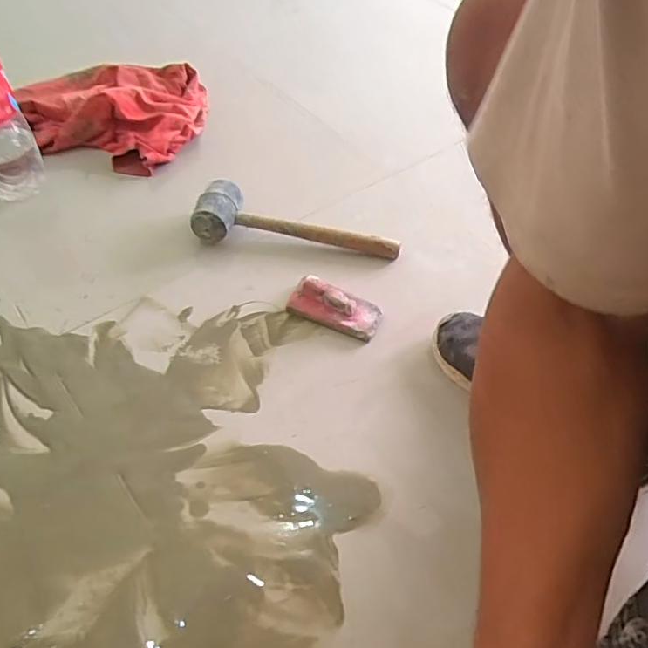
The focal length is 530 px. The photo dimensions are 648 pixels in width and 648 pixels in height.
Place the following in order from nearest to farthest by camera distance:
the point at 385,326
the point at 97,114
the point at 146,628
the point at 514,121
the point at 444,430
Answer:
the point at 514,121 → the point at 146,628 → the point at 444,430 → the point at 385,326 → the point at 97,114

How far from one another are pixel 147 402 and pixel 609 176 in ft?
1.706

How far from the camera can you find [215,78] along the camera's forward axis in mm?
1094

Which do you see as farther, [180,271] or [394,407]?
[180,271]

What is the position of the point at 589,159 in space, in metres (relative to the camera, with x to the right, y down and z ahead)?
(0.108, -0.067, 0.214)

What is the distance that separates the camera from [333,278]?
0.741 m

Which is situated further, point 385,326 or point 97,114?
point 97,114

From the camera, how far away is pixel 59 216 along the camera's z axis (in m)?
0.778

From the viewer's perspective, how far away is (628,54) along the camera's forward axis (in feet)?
0.599

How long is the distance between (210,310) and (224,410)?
0.146m

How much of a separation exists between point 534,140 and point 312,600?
1.423 feet

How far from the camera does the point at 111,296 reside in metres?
0.688

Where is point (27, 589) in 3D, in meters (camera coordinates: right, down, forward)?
(-0.272, 0.244, 0.481)

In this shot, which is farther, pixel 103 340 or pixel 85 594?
pixel 103 340

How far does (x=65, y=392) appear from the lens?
599 millimetres

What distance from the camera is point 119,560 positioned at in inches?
19.62

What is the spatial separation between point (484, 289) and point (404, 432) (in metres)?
0.246

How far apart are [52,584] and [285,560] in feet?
0.705

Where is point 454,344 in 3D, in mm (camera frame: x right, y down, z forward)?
(161, 25, 643)

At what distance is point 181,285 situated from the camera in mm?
707

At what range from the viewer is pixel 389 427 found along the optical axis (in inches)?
23.83

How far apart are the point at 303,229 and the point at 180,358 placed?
255 mm

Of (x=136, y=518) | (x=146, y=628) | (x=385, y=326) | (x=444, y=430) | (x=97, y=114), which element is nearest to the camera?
(x=146, y=628)
